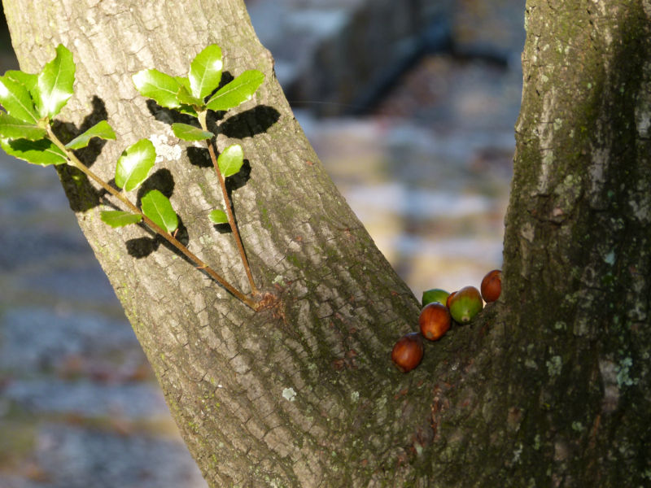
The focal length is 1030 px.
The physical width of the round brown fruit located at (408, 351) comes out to 0.015 metres.
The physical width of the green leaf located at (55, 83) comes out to 0.016 metres.
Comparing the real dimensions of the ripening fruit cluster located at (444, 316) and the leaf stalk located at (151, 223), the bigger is the leaf stalk.
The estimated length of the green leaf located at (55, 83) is 0.033 metres.
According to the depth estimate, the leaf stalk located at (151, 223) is 0.492 metres from the camera.
